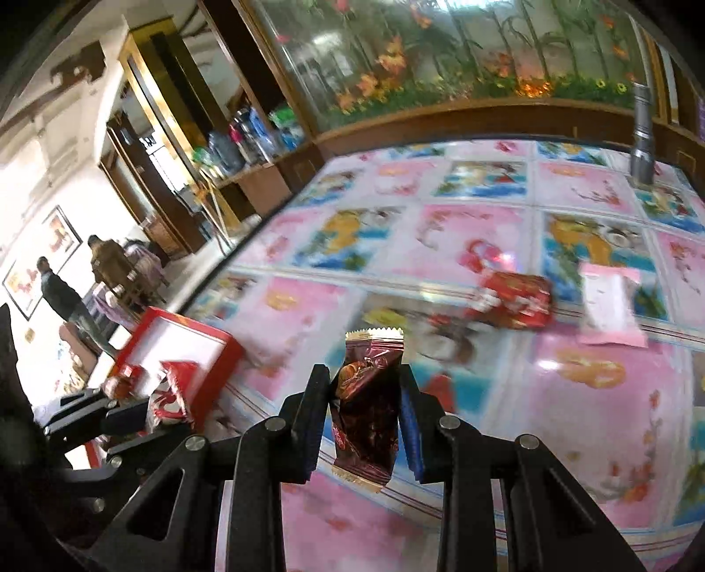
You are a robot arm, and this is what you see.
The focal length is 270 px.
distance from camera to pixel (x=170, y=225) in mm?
That's 2976 millimetres.
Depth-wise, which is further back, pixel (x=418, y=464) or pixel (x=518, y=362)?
Probably pixel (x=518, y=362).
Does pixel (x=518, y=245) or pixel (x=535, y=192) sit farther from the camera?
That would be pixel (x=535, y=192).
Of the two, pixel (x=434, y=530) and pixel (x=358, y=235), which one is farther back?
Pixel (x=358, y=235), by depth.
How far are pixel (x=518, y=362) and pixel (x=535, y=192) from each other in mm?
Roughly 229 millimetres.
